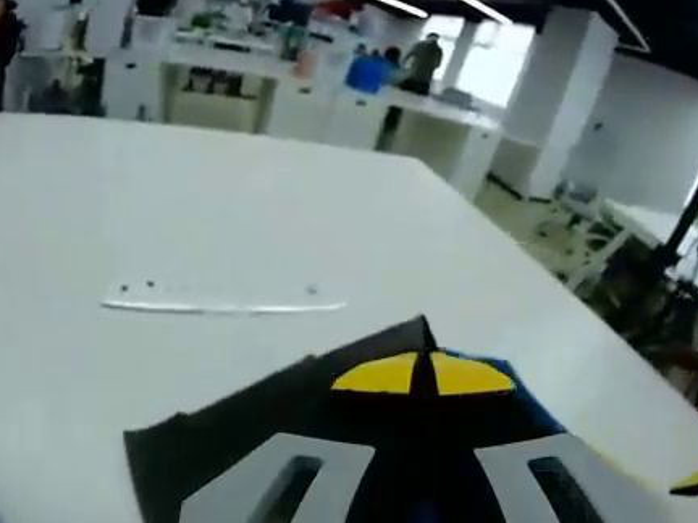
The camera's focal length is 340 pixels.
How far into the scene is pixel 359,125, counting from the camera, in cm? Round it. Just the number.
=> 222
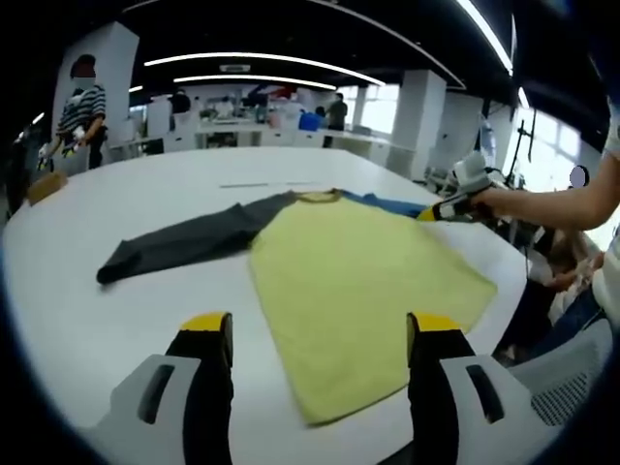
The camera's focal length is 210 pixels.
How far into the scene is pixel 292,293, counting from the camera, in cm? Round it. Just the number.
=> 23
